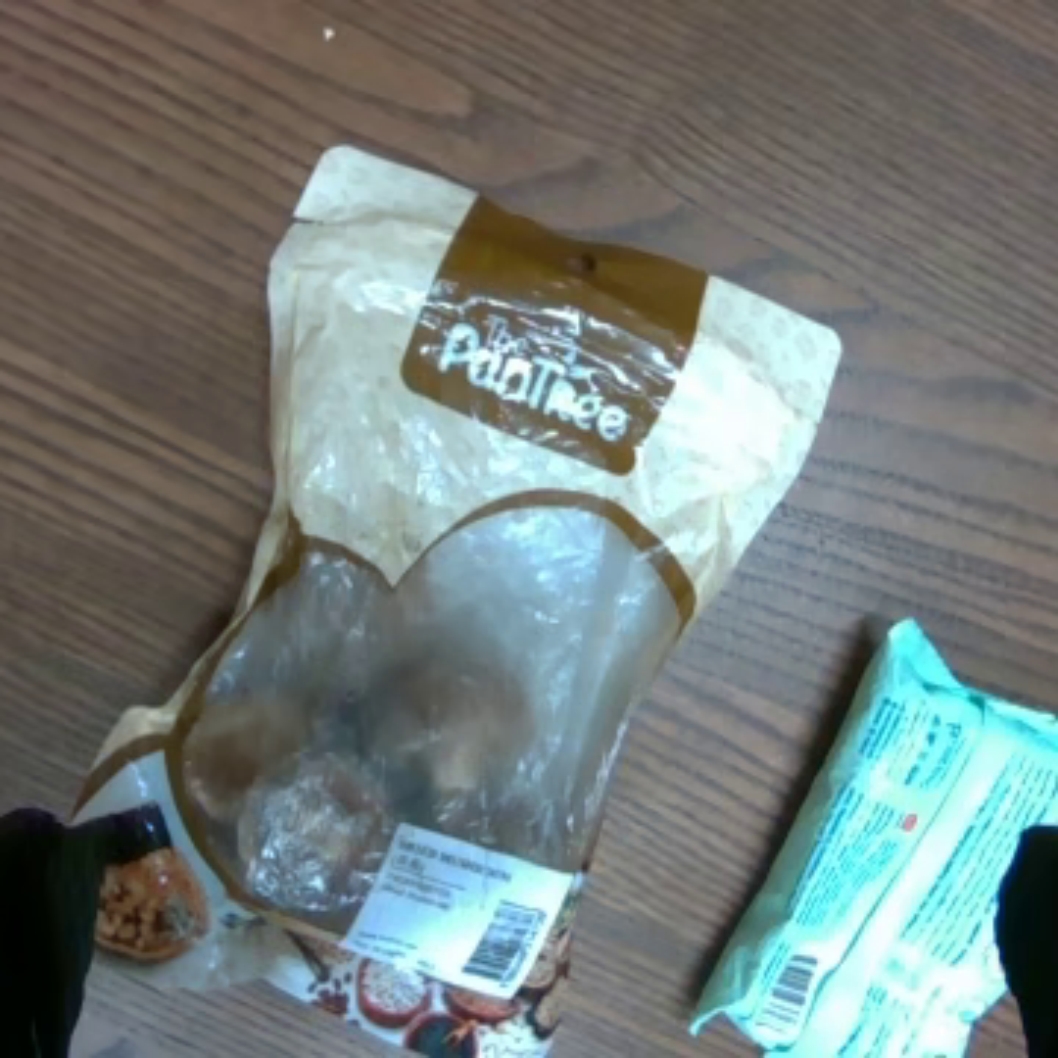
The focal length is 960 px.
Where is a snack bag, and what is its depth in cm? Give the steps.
Location: (551, 398)
Edge pixels: (309, 1000), (580, 245)
Size in the image = √((580 − 309)² + (1000 − 245)²) = 802 px
Real size ≈ 20.8 cm
Depth = focal length × real size / size in the image = 960 × 20.8 / 802 = 24.9 cm
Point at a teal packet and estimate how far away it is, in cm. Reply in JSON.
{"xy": [859, 974], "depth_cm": 26.3}
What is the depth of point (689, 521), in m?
0.264
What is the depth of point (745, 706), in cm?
27.8
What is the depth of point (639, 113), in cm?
27.4
